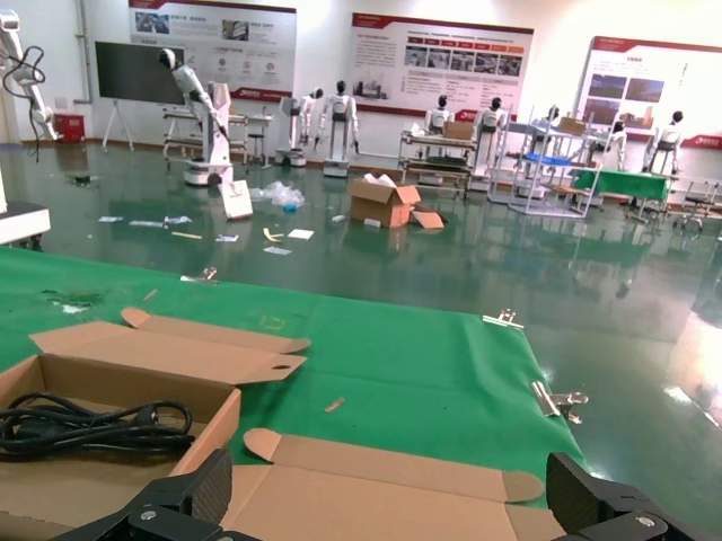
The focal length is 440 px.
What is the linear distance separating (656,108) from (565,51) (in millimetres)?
1087

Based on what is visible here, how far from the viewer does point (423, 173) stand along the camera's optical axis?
489.4 centimetres

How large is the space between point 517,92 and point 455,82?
0.673 metres

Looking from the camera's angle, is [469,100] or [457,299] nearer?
[457,299]

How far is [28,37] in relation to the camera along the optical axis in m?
4.611

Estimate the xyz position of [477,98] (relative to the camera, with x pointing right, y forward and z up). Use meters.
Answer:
(1.250, 4.813, 1.913)

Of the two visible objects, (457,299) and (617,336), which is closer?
(617,336)

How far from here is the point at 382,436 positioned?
1.656 ft

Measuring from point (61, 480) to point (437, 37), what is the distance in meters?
5.233

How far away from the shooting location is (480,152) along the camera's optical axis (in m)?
4.647

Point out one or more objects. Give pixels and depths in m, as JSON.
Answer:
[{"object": "full box", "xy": [382, 497], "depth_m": 0.415}]

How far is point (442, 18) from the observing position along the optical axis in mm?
4674

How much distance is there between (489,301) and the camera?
2.011 metres

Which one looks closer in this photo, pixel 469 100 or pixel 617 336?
pixel 617 336

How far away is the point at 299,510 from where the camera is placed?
0.392 meters

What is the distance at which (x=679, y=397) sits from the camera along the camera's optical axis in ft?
4.176

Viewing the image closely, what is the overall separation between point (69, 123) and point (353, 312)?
565.9 cm

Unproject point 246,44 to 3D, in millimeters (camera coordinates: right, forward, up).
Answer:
(-1309, 4911, 2565)
